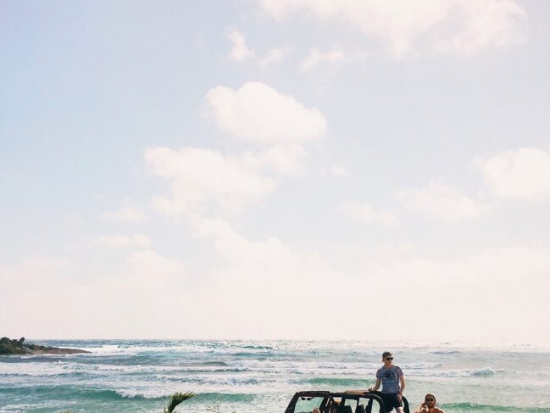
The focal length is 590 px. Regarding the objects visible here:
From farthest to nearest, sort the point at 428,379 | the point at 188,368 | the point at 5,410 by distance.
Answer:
the point at 188,368 → the point at 428,379 → the point at 5,410

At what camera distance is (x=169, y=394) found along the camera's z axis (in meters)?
41.9

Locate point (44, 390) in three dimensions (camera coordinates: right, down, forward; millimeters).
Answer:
(-17050, 13786, 44611)

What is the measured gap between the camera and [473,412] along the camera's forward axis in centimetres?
3351

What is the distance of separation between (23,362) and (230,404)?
54.8 meters

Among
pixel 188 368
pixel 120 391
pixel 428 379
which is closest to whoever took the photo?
pixel 120 391

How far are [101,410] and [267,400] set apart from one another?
10.6m

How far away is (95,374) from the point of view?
200ft

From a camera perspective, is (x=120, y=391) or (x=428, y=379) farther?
(x=428, y=379)

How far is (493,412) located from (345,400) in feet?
86.7

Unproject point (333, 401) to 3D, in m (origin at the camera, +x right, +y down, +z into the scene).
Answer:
(1.15, 3.83, 11.29)

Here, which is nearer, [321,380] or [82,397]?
[82,397]

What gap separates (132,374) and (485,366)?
4164cm

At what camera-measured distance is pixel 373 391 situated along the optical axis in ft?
36.1

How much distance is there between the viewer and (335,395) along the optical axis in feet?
36.7

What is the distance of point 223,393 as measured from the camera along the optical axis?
42.1 meters

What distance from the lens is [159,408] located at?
34.9 metres

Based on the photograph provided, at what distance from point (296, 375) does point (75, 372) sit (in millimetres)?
23357

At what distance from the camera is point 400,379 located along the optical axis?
1177cm

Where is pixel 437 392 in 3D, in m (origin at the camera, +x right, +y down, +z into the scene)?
(12.10, 13.83, 42.35)

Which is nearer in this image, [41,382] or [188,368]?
[41,382]

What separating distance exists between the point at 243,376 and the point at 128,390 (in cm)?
1569

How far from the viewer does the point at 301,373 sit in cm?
6138
